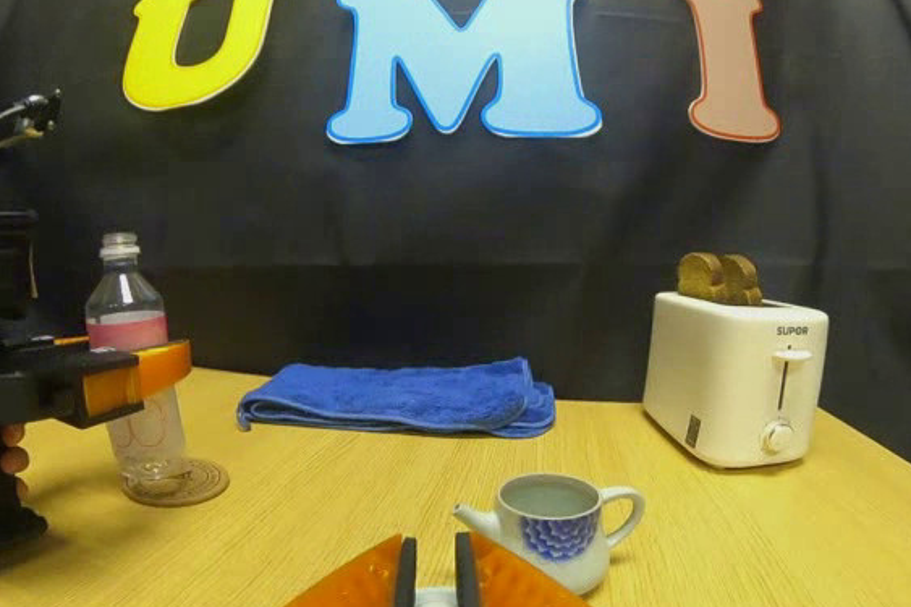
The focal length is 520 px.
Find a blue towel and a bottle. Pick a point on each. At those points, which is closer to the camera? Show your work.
Blue towel: at (473, 399), depth ≈ 55.5 cm
Bottle: at (128, 314), depth ≈ 30.1 cm
Depths: 30.1 < 55.5
Closer to the camera: bottle
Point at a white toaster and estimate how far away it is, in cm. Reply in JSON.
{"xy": [732, 374], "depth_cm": 39.0}
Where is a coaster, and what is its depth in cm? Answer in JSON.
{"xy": [201, 484], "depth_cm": 36.4}
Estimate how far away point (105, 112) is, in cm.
65.4
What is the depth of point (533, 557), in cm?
23.4
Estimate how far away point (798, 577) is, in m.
0.222
